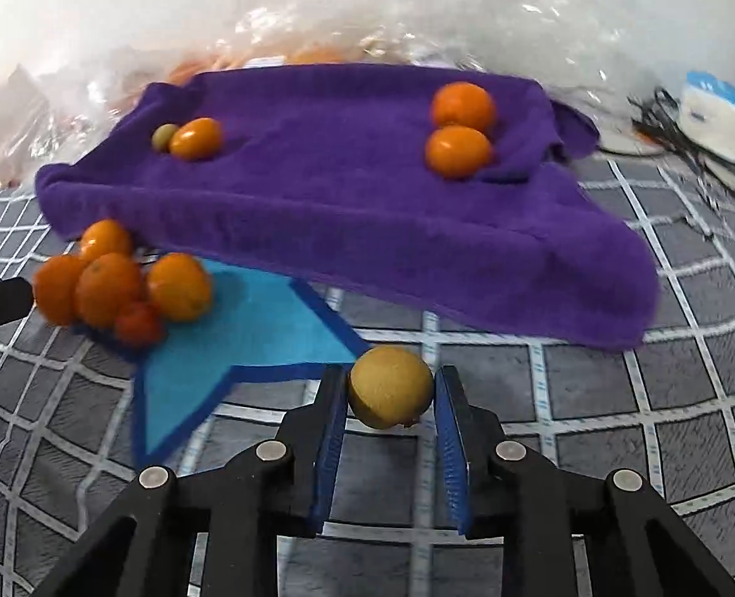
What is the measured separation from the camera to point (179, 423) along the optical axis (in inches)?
5.40

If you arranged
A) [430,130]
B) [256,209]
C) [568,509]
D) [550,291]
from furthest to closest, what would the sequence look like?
1. [430,130]
2. [256,209]
3. [550,291]
4. [568,509]

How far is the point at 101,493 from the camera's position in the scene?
0.114 meters

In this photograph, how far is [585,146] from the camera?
23.9cm

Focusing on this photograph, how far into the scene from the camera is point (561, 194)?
0.153 m

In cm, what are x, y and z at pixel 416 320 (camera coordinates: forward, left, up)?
(16.1, -2.0, -0.9)

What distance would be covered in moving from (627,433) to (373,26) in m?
0.412

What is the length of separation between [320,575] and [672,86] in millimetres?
586

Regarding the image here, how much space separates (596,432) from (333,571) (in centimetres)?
10.1

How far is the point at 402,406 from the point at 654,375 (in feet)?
0.356

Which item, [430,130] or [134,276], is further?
[430,130]

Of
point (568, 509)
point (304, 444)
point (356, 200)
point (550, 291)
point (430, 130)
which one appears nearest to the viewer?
point (568, 509)

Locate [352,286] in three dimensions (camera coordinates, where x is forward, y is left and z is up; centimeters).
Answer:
(17.1, 0.6, 0.5)

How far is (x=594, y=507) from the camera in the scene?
0.200 feet

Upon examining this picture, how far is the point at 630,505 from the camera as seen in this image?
5.5cm

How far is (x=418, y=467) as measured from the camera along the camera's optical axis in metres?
0.121

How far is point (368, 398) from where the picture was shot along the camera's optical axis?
4.27 inches

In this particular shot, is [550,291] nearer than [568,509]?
No

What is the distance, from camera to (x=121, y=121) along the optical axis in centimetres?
27.5

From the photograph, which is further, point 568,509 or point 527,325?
point 527,325

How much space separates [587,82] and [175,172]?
383 mm

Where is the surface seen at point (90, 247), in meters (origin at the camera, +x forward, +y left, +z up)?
(0.180, 0.158, 0.026)

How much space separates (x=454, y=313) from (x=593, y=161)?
0.563 ft
